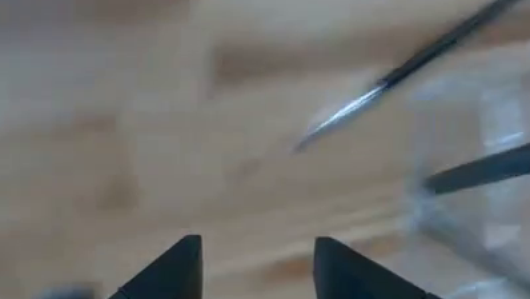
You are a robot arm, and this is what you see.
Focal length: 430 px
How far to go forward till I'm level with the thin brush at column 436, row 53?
11.0 centimeters
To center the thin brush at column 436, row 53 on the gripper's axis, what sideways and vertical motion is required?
8.6 centimeters right, then 4.4 centimeters up
